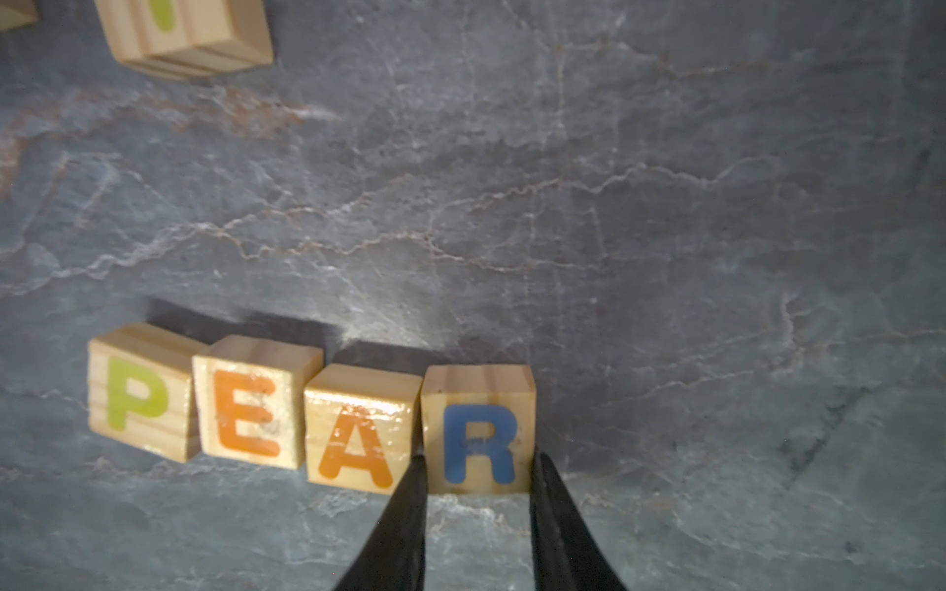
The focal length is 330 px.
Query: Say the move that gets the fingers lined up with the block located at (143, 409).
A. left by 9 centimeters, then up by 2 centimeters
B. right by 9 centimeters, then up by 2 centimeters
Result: A
